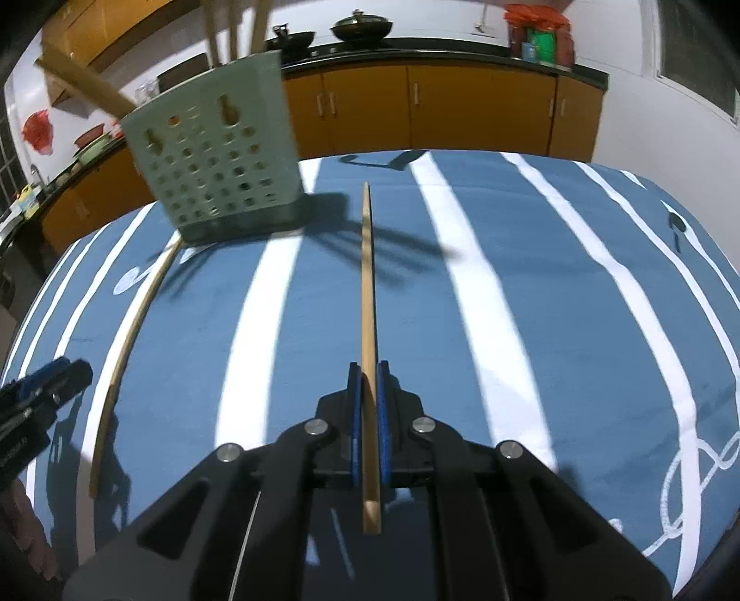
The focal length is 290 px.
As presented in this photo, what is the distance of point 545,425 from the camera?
0.10m

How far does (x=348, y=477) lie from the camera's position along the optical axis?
6.0 centimetres

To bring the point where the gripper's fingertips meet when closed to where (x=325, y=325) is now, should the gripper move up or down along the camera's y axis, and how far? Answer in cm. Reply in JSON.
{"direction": "up", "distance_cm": 2.3}

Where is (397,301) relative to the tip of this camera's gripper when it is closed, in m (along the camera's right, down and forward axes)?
(0.015, -0.036, 0.034)

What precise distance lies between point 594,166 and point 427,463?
490mm

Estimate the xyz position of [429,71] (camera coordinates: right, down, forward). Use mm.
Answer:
(271, -1021, 935)

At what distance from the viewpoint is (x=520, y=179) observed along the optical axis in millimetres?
260

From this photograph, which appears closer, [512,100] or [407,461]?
[407,461]

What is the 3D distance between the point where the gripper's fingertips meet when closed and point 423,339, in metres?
0.04

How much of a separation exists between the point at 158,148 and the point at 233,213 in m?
0.09

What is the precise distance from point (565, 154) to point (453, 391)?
176.3cm

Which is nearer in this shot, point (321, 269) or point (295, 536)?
point (295, 536)

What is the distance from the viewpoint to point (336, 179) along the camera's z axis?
0.28 metres

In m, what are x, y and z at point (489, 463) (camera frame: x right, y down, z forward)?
(0.033, 0.044, 0.063)

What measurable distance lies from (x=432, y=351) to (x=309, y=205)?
0.17m

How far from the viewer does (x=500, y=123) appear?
3.631 ft

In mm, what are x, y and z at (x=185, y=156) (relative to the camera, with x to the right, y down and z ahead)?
(-138, -109, 160)

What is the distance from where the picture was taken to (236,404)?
128 mm

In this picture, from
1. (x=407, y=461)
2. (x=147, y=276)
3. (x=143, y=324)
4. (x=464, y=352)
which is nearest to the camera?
(x=407, y=461)

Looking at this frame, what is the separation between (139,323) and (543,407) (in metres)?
0.28

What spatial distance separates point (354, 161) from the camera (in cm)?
30.4

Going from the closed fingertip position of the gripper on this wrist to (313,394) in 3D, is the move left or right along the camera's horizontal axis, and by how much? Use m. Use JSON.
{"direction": "left", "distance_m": 0.027}

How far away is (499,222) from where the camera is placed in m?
0.21

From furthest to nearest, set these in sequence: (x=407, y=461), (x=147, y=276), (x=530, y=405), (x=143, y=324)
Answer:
(x=147, y=276) > (x=143, y=324) > (x=530, y=405) > (x=407, y=461)

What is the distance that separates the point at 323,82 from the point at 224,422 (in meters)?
1.34

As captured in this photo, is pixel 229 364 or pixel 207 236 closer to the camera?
pixel 229 364

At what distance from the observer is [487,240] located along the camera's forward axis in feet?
0.63
